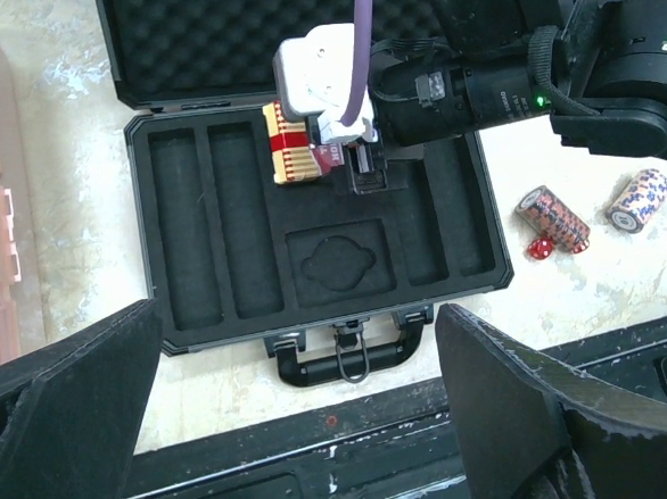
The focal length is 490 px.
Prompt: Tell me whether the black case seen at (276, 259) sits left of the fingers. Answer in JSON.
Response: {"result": true}

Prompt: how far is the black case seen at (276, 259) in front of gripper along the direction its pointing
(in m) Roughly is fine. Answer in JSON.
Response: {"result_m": 0.19}

